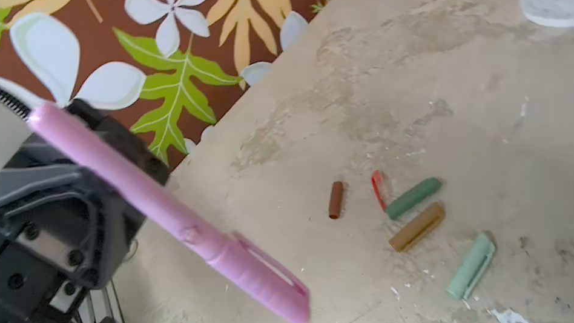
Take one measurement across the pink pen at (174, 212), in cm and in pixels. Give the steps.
True size: about 13.2 cm
Opposite edges: (35, 109), (309, 312)
Size in pixels = sqrt((309 - 35)^2 + (312 - 109)^2) = 341 px
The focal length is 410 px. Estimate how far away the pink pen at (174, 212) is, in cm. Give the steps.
Depth = focal length * true size / size in pixels = 410 * 13.2 / 341 = 15.9 cm
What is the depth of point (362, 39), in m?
0.629
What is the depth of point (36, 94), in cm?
61.9
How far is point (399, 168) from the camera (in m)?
0.451
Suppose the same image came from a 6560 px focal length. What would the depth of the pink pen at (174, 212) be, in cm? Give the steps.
Depth = focal length * true size / size in pixels = 6560 * 13.2 / 341 = 253.9 cm
